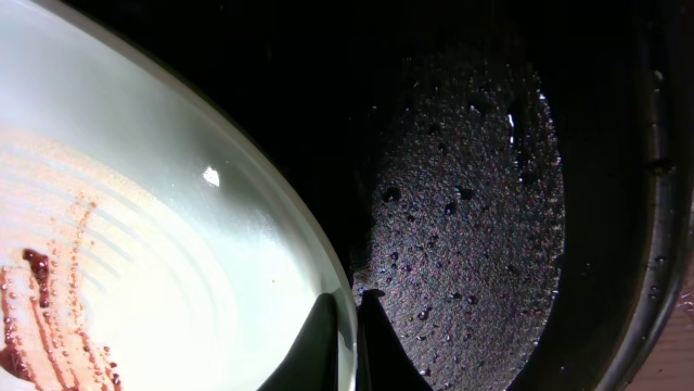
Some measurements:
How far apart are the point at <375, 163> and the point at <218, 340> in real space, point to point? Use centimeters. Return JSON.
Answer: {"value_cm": 7}
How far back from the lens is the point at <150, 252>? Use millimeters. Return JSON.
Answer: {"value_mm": 96}
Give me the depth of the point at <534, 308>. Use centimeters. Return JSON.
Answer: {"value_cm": 11}
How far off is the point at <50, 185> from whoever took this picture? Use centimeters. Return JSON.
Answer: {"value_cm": 9}
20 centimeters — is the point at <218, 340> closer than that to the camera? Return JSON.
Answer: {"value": true}
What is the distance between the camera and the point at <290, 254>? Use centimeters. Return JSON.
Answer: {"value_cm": 9}
